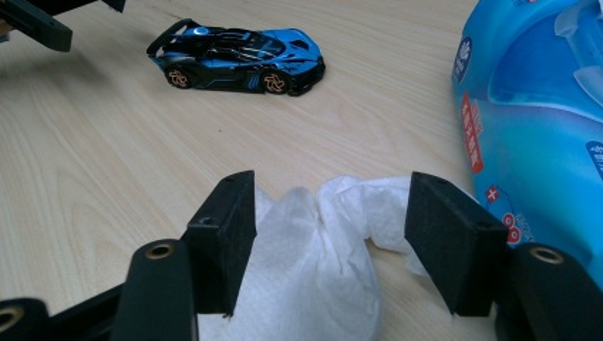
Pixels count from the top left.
Q1. If the pack is towed to the right on screen, is it being pulled toward the wipe?
A1. no

Q2. If the true camera distance of the car were mistakenly recorded as the distance of the wipe, would the recorded value for the wipe be too high or too low?
A2. too high

Q3. Does nudging the car toward the right edge of the picture mean closing in on the pack sideways?
A3. yes

Q4. Suppose a cable pulls the wipe and the car toward the lens at the same speed. Does the car arrive first?
A4. no

